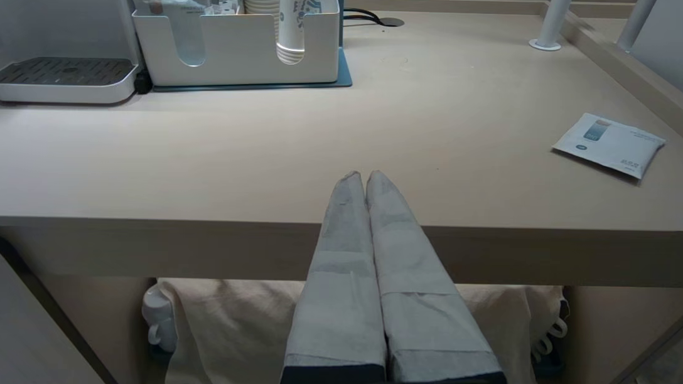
sensor-to-point <193, 354> distance: 0.728 meters
estimated 3D distance, point <184, 56> to point <193, 354>: 0.513 meters
point <649, 361> camera depth: 0.603 meters
distance camera to point <389, 156>: 0.489 meters
